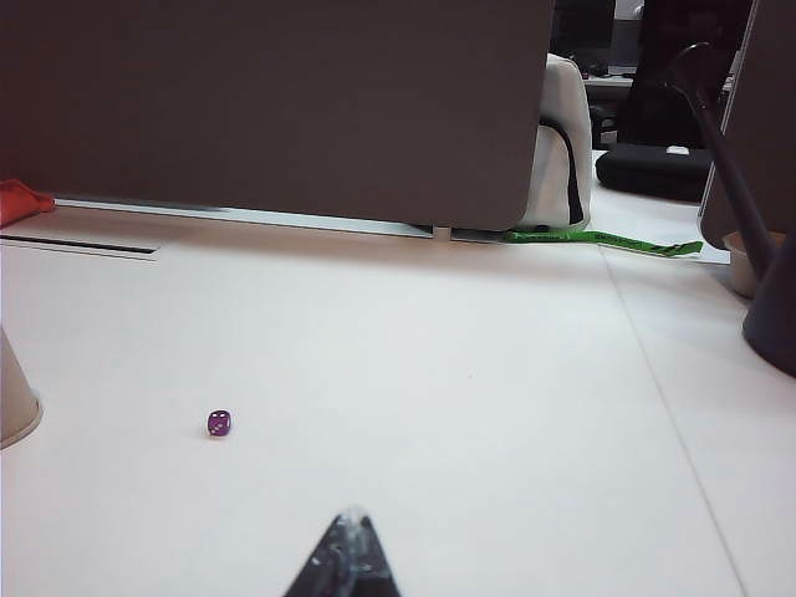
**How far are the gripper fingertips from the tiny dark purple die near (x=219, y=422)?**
About 29.3 cm from the tiny dark purple die near (x=219, y=422).

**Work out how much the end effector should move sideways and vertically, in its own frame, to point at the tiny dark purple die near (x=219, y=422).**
The alignment correction needed for the tiny dark purple die near (x=219, y=422) in the gripper's own frame is 11.4 cm to the left and 17.7 cm down.

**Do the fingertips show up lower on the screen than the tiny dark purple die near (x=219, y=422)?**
Yes.

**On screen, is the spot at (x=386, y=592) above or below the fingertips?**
In the photo, the spot at (x=386, y=592) is below the fingertips.

